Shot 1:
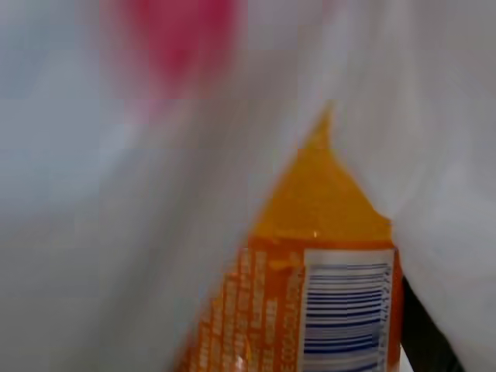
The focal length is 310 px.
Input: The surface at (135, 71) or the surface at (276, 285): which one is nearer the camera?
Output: Comparing the surface at (135, 71) and the surface at (276, 285), the smaller distance from the camera belongs to the surface at (276, 285).
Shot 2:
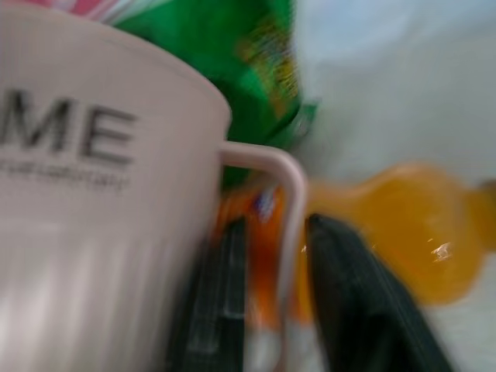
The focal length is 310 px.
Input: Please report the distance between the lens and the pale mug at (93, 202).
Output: Relative to the camera, the pale mug at (93, 202) sits at a depth of 6.3 cm.
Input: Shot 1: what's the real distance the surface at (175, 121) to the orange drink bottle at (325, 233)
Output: The distance separating the surface at (175, 121) and the orange drink bottle at (325, 233) is roughly 5.6 cm.
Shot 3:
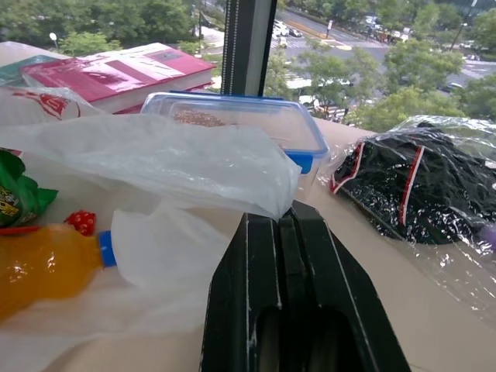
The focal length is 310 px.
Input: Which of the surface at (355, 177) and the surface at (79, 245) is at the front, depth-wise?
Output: Weighing the surface at (355, 177) against the surface at (79, 245) for camera distance, the nearer is the surface at (79, 245).
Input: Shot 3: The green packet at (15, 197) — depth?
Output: The distance between the lens and the green packet at (15, 197) is 21.9 cm.
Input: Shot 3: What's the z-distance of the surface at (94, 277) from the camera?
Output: In camera coordinates, the surface at (94, 277) has a depth of 22.3 cm.
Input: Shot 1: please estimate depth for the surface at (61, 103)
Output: The camera depth at the surface at (61, 103) is 8.5 cm.
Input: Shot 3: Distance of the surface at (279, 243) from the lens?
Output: The camera is separated from the surface at (279, 243) by 7.2 cm.
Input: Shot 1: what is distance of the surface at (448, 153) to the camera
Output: The range from the camera to the surface at (448, 153) is 9.4 cm.
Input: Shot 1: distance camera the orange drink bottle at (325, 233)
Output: The orange drink bottle at (325, 233) appears at a camera distance of 6.8 cm.
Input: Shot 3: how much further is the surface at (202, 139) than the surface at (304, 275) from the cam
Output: The depth gap between the surface at (304, 275) and the farther surface at (202, 139) is 5.3 cm.
